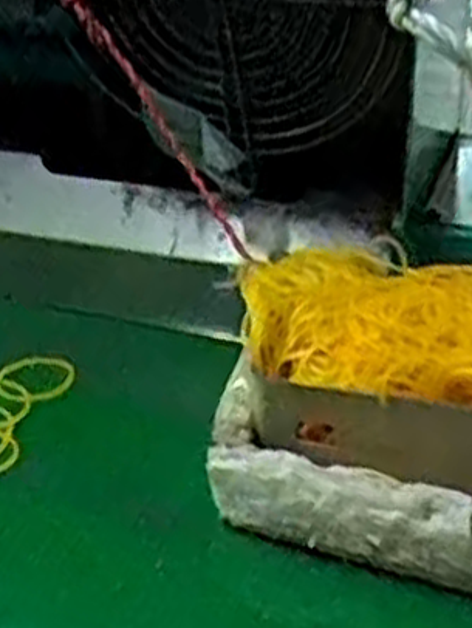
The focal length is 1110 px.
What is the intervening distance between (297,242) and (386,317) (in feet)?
0.437

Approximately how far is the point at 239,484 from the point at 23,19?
28.7 centimetres

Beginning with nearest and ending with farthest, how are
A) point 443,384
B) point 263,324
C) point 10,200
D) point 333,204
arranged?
point 443,384, point 263,324, point 333,204, point 10,200

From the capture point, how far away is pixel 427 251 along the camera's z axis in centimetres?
61.0

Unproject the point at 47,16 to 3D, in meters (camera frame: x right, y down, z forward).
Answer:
(-0.101, -0.158, 0.592)

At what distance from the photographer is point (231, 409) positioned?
533 mm

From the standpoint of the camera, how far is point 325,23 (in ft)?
1.748

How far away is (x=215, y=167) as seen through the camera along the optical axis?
0.610 m

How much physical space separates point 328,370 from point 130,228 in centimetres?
19.9

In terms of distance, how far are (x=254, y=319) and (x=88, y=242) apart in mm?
172

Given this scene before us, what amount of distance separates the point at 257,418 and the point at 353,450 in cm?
4.7

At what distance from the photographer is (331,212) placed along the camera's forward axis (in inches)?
24.21

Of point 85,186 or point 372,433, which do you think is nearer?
point 372,433

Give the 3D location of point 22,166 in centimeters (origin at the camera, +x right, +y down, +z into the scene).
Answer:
(-13.2, -9.1, 68.1)

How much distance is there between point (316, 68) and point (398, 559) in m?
0.240

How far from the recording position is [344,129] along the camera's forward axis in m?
0.574

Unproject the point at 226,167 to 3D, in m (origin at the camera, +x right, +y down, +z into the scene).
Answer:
(-0.005, -0.080, 0.612)

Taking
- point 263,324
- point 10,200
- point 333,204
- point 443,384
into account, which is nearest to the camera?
point 443,384

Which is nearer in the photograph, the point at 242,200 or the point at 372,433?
the point at 372,433

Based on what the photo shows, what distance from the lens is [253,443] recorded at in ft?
1.694

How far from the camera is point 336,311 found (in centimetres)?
52.7

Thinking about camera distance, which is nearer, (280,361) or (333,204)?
(280,361)

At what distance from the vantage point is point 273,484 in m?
0.503
